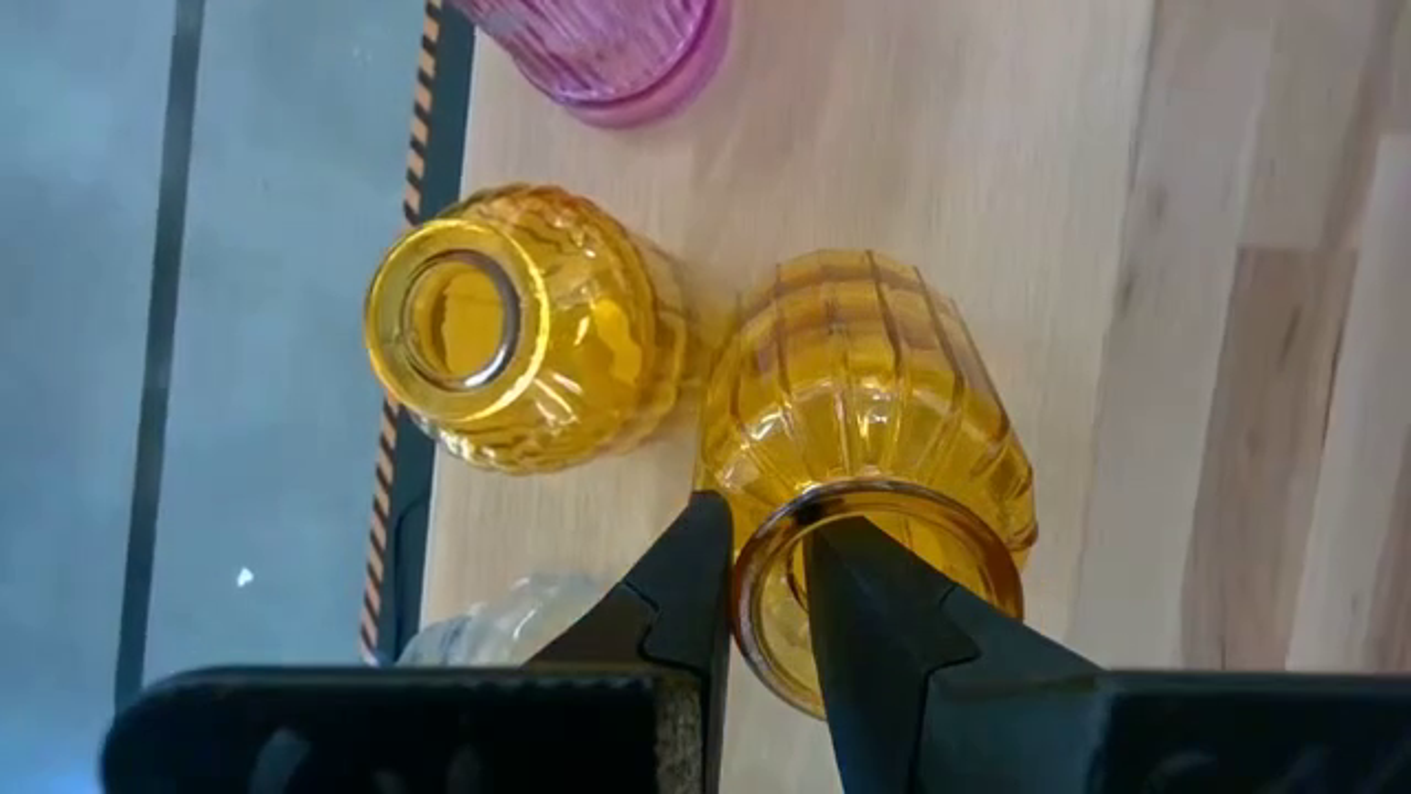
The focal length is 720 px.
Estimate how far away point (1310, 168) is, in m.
0.299
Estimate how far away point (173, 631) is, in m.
1.510
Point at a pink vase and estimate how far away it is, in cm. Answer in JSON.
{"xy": [620, 56], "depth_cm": 18.2}
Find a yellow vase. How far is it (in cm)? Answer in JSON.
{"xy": [525, 316], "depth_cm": 12.6}
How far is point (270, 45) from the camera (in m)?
1.417
